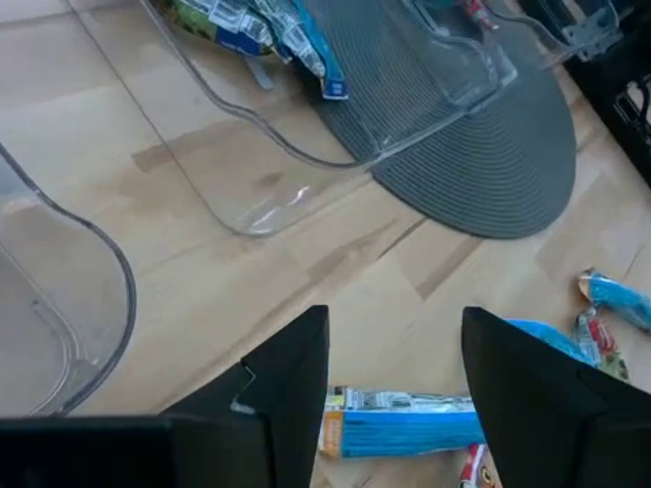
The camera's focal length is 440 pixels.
Q: How far does the blue bar @ (402, 415) lie from the point of view of this shot?
A: 248 mm
Q: In the camera's picture, would you move the gripper up or down to point at the blue bar @ (402, 415)?
A: down
Q: what's the side-to-side gap from the fingers to the blue bar @ (402, 415)
A: right: 15 mm
